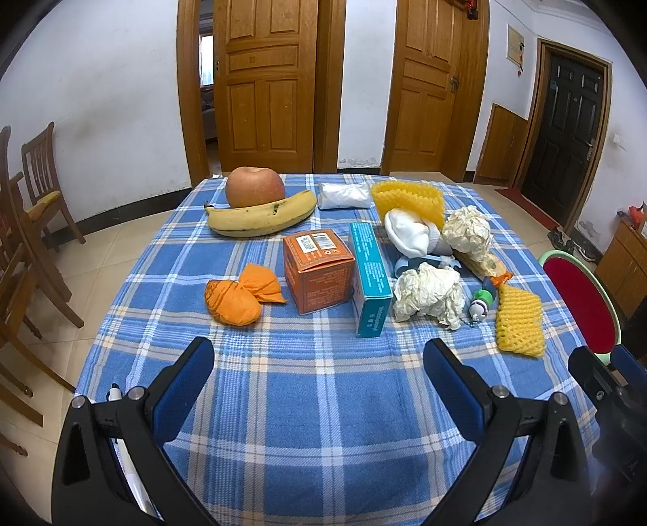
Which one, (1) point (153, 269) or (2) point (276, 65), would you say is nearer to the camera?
(1) point (153, 269)

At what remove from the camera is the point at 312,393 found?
15.2 cm

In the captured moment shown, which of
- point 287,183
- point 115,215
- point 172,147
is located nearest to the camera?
point 287,183

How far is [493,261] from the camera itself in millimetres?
229

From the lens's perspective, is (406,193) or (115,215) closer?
(406,193)

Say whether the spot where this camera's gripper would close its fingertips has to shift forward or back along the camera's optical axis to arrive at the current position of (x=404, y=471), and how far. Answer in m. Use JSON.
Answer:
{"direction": "back", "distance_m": 0.023}

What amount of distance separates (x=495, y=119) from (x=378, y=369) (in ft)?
8.579

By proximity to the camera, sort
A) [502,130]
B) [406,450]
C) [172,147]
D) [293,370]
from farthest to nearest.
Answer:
[502,130] > [172,147] > [293,370] > [406,450]

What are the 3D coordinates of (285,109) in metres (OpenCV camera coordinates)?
(-0.250, -1.122, 1.499)

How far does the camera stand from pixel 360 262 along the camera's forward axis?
0.585 feet

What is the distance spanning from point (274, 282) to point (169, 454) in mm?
165

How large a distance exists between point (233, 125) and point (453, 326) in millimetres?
1981

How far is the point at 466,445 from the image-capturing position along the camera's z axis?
11.6 centimetres

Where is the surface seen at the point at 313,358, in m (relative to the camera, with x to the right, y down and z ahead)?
(-0.005, 0.066, 0.173)

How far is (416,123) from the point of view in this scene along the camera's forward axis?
175.0 cm

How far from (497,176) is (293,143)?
2.197 meters

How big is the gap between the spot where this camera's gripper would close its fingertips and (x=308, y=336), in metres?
0.059

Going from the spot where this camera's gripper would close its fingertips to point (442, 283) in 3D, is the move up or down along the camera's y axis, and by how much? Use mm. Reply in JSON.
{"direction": "up", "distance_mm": 22}

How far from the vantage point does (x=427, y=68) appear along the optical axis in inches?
55.24

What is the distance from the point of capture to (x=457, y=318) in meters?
0.185

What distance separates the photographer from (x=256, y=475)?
106 mm

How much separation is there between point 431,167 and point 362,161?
93.5cm

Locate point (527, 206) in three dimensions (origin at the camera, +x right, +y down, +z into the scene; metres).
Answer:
(2.170, -0.638, 1.867)

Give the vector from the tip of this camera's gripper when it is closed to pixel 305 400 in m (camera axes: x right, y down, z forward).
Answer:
(-0.010, 0.053, 0.017)

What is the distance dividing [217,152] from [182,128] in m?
1.110

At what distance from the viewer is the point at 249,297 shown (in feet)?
0.612

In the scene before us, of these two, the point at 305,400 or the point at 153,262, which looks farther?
the point at 153,262
